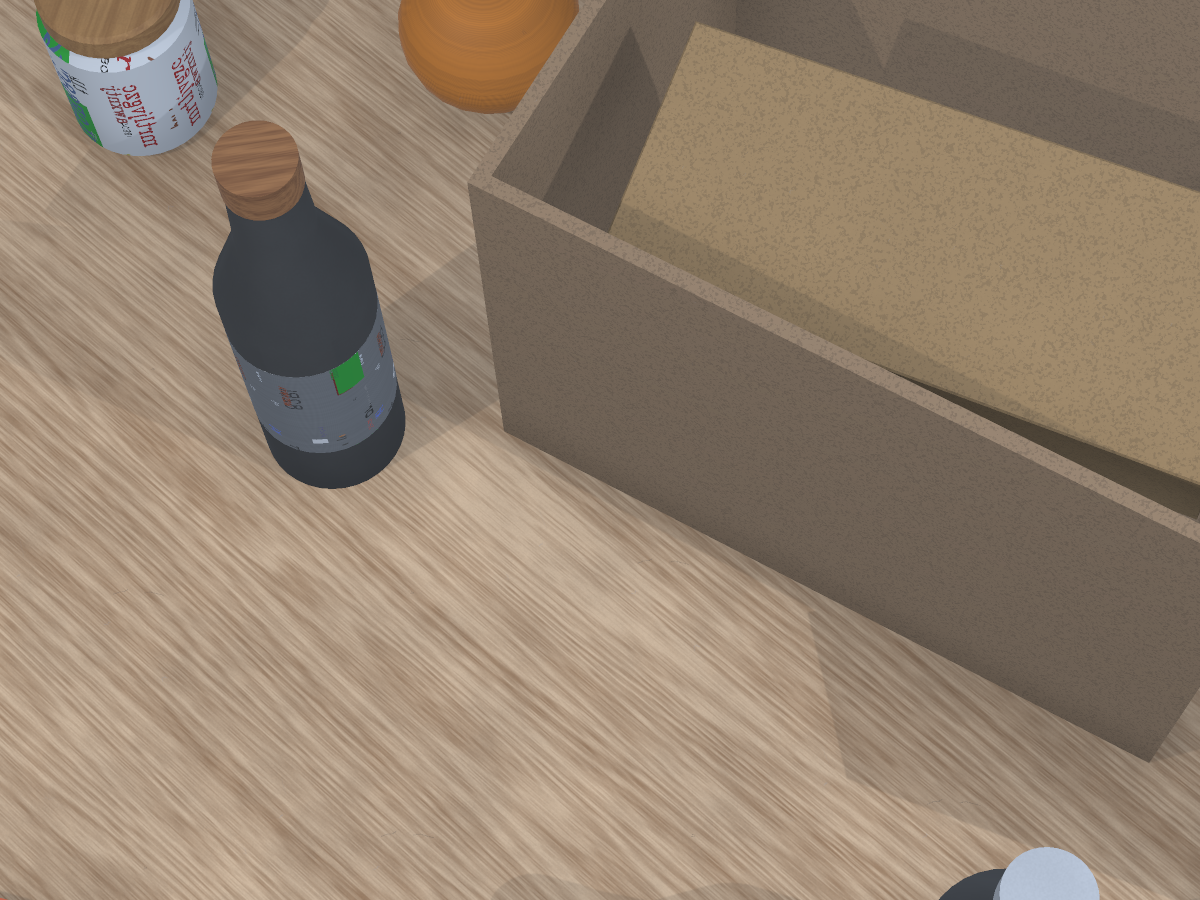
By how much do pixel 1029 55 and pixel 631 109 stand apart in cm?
15.7

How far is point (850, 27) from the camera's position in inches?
40.69

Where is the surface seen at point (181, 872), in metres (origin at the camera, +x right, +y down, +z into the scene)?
(-0.167, 0.168, 0.998)

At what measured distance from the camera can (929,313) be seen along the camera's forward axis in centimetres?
86.6

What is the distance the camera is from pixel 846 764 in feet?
3.310

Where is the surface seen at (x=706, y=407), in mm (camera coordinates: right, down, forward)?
(39, -16, 928)

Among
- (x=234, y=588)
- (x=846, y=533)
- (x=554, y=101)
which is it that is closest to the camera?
(x=554, y=101)

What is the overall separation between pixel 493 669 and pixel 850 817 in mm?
157

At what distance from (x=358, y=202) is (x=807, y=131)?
0.950ft

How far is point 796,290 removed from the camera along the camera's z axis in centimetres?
87.6

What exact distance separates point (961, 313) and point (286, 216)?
0.236 metres

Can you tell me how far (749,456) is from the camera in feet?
3.107

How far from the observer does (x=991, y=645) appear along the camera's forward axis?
38.79 inches

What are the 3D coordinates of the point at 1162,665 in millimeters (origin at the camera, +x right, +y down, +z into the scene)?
(205, 78, 912)

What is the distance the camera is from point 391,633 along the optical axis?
103.5 cm

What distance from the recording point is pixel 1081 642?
93.4 centimetres

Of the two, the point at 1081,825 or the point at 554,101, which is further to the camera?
the point at 1081,825

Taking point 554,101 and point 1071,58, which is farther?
point 1071,58

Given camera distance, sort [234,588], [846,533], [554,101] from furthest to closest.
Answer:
[234,588], [846,533], [554,101]

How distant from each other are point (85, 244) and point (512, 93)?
0.201 metres

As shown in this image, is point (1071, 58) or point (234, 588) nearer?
point (1071, 58)

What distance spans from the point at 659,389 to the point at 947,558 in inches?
4.89

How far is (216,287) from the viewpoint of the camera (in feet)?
3.073
